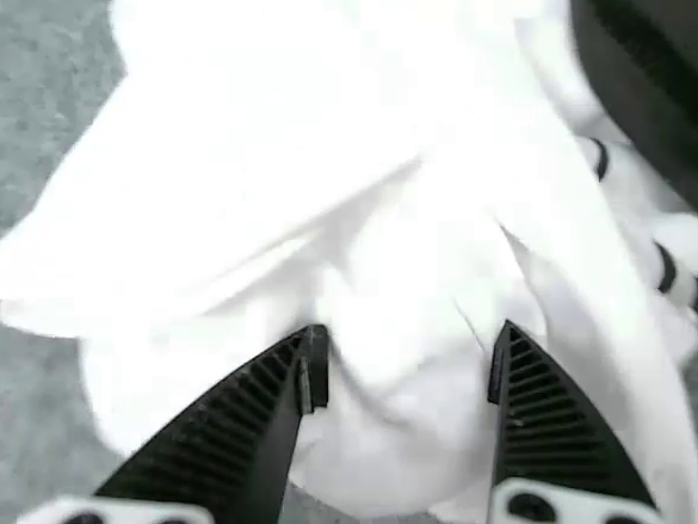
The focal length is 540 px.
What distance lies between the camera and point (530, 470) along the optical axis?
8.4cm

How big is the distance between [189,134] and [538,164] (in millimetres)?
85

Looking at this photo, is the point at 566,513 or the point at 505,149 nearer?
the point at 566,513

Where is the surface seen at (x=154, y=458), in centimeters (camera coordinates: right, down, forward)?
(-3.1, 3.1, 8.7)

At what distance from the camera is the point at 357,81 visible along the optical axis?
13.1 cm

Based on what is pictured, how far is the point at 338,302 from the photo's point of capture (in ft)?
0.448

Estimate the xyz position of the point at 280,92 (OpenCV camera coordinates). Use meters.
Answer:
(-0.017, -0.041, 0.132)

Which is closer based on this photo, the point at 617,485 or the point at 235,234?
the point at 617,485

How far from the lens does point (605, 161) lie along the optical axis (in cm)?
14.6

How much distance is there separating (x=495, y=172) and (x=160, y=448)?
92 mm

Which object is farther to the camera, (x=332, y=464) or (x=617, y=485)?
(x=332, y=464)

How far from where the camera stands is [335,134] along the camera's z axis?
0.128 meters

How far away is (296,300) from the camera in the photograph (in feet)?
0.449

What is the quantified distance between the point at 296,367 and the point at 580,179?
0.256 feet

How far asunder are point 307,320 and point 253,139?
47 millimetres

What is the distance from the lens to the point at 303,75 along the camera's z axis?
13.3 cm

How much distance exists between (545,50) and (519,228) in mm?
53

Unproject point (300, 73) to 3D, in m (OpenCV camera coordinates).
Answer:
(-0.012, -0.046, 0.133)

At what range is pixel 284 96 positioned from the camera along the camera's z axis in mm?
132

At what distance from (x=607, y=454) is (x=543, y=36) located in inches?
4.23

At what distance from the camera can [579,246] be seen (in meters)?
0.126
